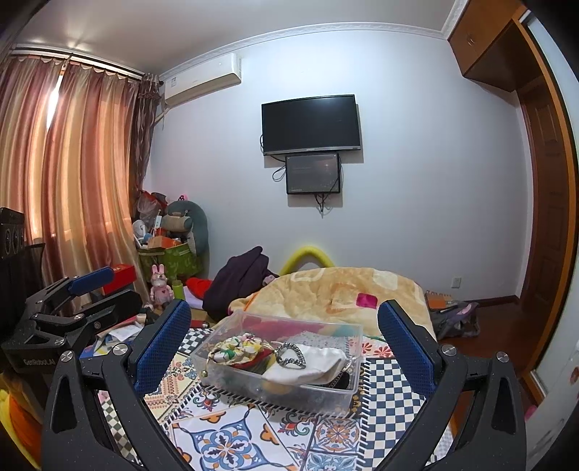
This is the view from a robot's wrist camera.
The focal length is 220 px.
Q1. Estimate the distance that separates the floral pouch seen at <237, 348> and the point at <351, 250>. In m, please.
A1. 1.480 m.

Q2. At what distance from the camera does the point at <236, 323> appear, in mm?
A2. 439 mm.

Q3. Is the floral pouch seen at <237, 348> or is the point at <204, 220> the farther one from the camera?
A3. The point at <204, 220>.

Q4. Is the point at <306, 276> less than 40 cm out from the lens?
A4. Nope.

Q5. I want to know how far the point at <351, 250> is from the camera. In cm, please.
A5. 166.1 cm.

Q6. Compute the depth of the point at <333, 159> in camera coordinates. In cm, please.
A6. 149.5 cm.

